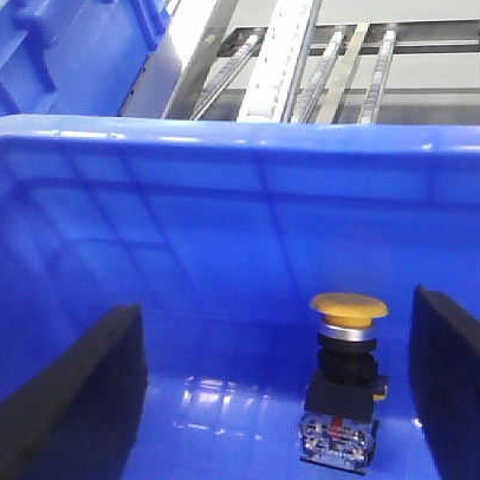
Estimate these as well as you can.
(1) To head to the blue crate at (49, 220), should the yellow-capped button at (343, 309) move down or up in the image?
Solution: up
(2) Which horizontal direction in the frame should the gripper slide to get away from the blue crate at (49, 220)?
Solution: right
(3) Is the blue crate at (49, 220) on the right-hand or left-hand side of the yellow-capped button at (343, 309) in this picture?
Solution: left
